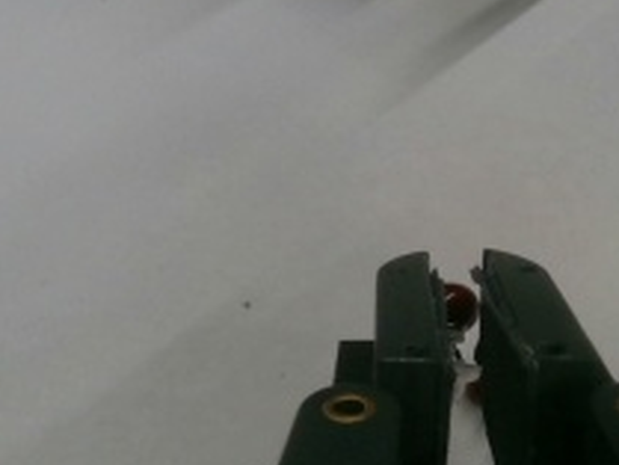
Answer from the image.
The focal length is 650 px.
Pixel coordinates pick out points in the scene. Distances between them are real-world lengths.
Length of the straight line joining point [333, 330] and point [211, 353]? Answer: 2.8 centimetres
What's the distance from my viewpoint to point [63, 419]? Answer: 14.1 centimetres
Give the depth of point [362, 193] relative to the camera. Answer: 17.1 centimetres
7 centimetres — is point [285, 155] closer than that to the camera? Answer: no
Can you tell how far point [333, 330] is from the camera? Answer: 15.1 centimetres
